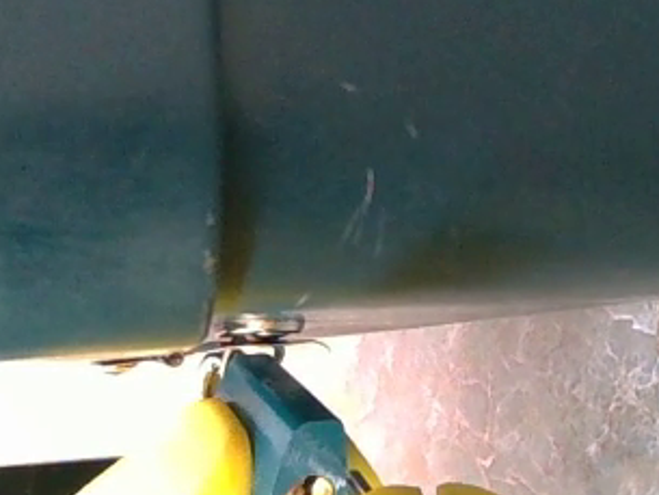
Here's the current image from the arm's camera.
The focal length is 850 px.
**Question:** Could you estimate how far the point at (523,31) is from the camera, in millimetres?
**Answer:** 62 millimetres

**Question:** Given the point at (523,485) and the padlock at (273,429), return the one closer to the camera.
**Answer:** The padlock at (273,429)

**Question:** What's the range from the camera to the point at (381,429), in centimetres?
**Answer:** 32.8 centimetres

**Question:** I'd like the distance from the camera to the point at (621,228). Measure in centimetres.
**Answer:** 6.5 centimetres

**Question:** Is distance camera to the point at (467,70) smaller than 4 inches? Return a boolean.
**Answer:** True

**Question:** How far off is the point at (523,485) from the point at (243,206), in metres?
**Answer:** 0.179 metres

